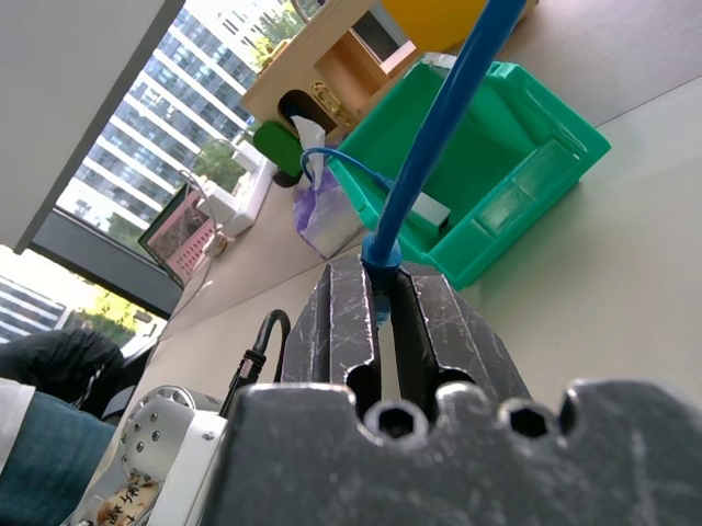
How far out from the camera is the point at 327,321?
0.235 ft

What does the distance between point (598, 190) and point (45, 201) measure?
104.3 centimetres

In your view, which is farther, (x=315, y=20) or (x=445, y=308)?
(x=315, y=20)

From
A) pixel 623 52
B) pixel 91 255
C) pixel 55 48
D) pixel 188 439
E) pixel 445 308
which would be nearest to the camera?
pixel 445 308

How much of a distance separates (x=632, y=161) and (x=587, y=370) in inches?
4.72

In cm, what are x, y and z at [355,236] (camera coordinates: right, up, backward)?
(1.1, 2.3, -38.5)

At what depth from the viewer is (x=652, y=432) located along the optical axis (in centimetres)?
4.5

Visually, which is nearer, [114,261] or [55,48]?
[55,48]

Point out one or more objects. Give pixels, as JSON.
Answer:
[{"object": "blue cable", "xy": [440, 132]}]

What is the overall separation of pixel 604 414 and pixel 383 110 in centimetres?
29.4

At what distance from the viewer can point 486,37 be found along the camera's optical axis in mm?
64

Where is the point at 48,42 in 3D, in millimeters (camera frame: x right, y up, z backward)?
(-525, 394, -765)

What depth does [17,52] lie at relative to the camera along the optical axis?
0.781 meters

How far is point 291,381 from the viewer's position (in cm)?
6.3

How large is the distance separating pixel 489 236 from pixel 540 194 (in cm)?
3.3

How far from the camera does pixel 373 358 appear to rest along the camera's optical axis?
0.211 ft

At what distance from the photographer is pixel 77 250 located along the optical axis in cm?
95.9

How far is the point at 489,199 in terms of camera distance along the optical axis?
225mm
